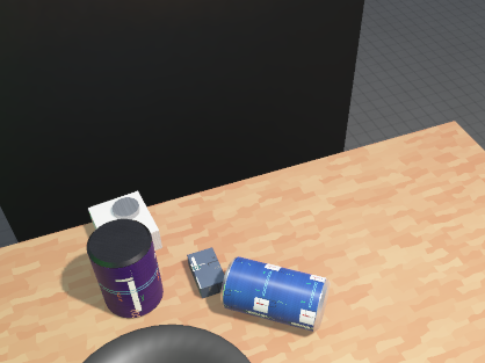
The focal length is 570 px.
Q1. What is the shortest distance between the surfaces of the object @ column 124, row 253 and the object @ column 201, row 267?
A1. Roughly 41 millimeters

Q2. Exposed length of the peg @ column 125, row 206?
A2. Roughly 9 millimeters

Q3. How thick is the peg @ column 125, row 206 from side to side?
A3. Roughly 36 millimeters

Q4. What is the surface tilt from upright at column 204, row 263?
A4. Roughly 90 deg

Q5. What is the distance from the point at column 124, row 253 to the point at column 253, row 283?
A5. Roughly 152 millimeters

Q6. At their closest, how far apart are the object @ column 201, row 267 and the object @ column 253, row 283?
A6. Roughly 5 millimeters

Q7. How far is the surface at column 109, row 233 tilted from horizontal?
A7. Roughly 0 deg

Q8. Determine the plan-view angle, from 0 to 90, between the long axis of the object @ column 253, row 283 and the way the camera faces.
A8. Roughly 70 deg

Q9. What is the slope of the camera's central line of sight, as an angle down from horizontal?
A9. Roughly 44 deg

